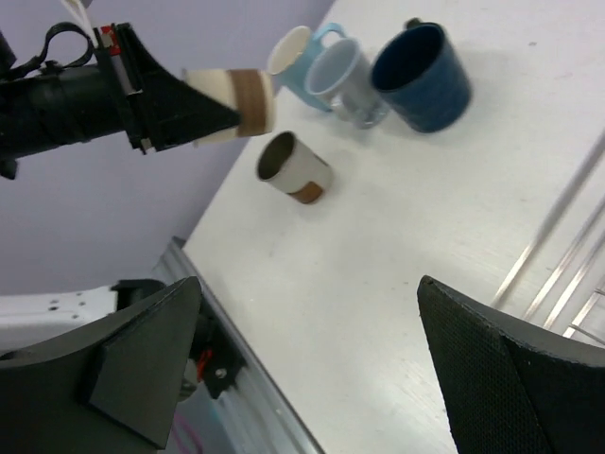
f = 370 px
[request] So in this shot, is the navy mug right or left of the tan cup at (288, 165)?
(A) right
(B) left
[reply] (A)
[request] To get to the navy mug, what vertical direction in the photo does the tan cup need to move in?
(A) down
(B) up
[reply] (B)
